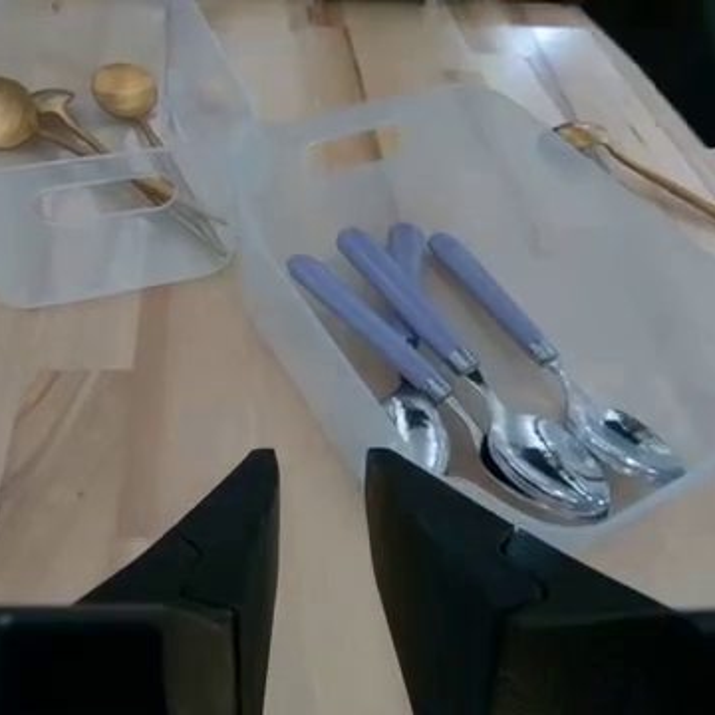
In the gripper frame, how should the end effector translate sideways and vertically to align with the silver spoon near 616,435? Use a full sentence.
The gripper should go 13.4 cm to the right and 6.8 cm down.
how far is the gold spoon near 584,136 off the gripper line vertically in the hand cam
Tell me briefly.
Should be 4.7 cm up.
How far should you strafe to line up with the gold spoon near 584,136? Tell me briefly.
20.5 cm to the right or so.
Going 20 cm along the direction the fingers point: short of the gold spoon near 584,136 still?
Yes.
